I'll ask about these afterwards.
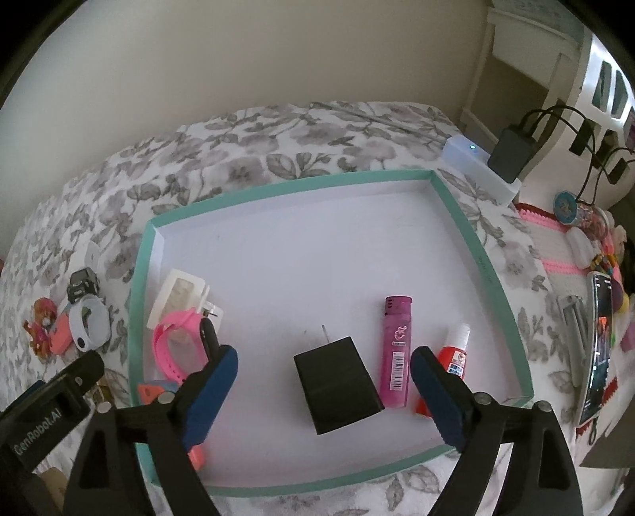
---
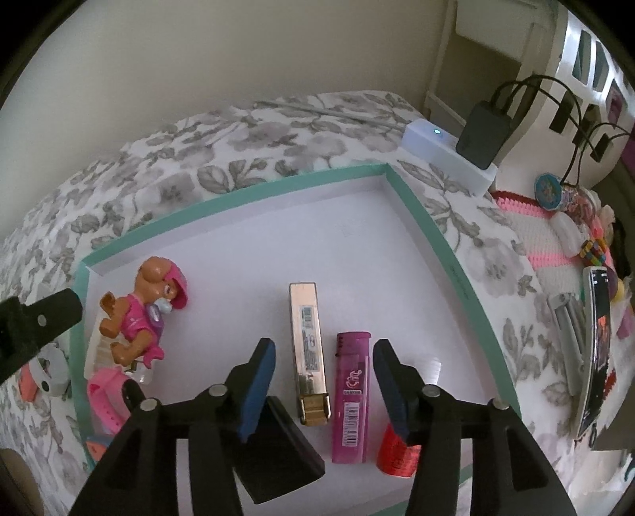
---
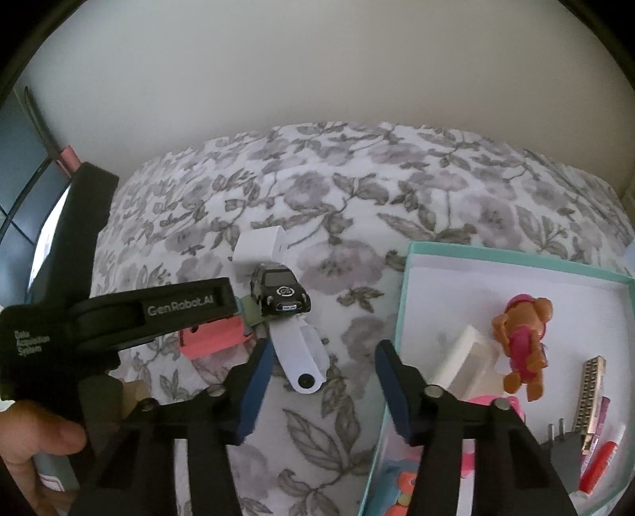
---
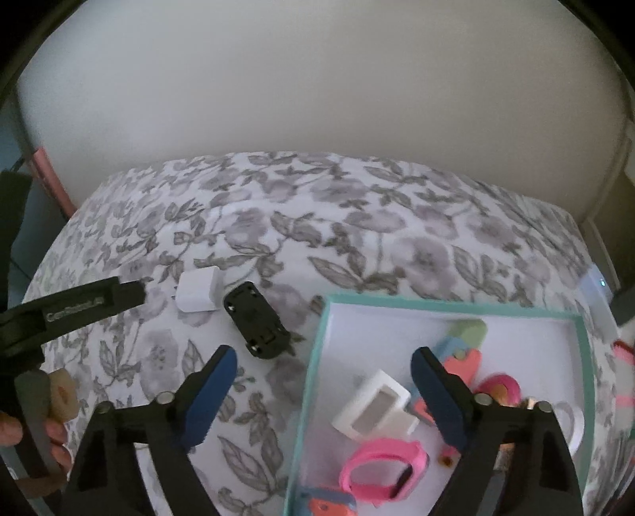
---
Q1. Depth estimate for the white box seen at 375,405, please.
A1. 14.6 centimeters.

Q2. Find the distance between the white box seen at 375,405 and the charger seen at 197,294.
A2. 18.3 centimeters.

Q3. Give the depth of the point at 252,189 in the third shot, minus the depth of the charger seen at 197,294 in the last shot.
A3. 9.5 centimeters.

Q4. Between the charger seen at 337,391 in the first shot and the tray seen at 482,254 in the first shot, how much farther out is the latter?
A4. 4.5 centimeters.

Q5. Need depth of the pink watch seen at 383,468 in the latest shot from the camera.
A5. 14.0 centimeters.

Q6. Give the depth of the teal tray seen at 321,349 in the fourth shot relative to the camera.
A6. 18.2 centimeters.

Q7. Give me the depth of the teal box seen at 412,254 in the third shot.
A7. 17.9 centimeters.

